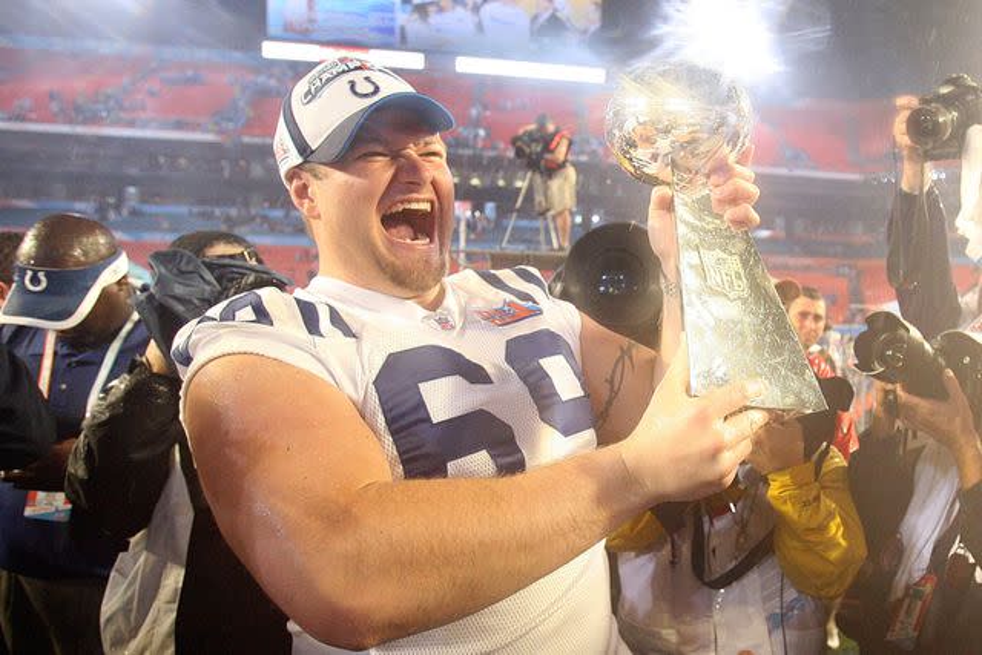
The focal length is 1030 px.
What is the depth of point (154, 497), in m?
2.084
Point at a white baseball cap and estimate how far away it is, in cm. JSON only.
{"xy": [342, 109], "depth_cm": 163.4}
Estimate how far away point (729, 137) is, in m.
1.554
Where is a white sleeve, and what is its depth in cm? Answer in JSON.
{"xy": [252, 335], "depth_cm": 143.6}
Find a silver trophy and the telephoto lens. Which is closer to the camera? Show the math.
Silver trophy: at (708, 249), depth ≈ 141.8 cm
Telephoto lens: at (899, 356), depth ≈ 200.3 cm
Comparison: 141.8 < 200.3
Closer to the camera: silver trophy
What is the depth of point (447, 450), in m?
1.495
